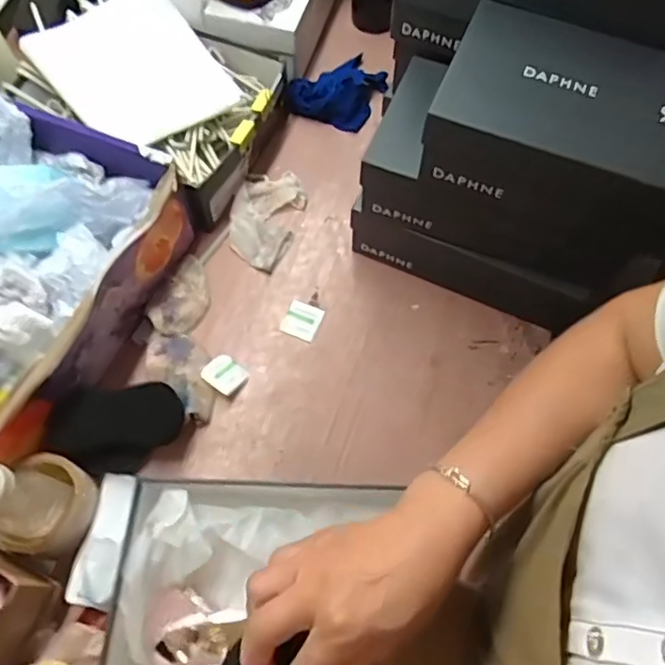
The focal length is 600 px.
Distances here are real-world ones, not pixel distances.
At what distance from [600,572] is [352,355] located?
0.470 m

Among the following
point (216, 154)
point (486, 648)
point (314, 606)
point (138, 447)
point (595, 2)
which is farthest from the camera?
point (216, 154)

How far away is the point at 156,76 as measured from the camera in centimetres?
86.5

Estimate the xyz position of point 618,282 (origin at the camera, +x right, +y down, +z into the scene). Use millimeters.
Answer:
(297, -52, 602)

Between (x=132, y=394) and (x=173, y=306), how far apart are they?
0.130 m

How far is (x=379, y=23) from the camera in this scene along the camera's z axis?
0.956 m

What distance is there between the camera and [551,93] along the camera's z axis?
0.547 meters

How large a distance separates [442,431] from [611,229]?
296 mm

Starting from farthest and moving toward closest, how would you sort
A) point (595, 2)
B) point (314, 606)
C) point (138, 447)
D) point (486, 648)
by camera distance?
point (138, 447) → point (595, 2) → point (486, 648) → point (314, 606)

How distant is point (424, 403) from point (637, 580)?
45.0cm

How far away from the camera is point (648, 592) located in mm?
257

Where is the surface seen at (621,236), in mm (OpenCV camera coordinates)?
(276, -92, 550)

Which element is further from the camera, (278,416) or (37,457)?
(278,416)

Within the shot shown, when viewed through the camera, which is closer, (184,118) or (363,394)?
(363,394)

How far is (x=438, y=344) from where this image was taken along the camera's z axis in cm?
73.9

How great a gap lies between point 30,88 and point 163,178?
29.5 centimetres

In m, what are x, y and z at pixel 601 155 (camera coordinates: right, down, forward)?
(0.252, -0.166, 0.537)

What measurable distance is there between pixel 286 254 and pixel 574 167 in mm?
403

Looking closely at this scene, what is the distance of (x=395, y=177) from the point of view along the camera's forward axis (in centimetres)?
63.0

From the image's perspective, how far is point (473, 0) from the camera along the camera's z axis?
62.6 cm

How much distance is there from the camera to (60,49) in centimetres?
84.4

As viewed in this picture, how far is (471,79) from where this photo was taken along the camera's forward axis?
1.809 feet

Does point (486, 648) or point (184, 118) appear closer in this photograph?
point (486, 648)
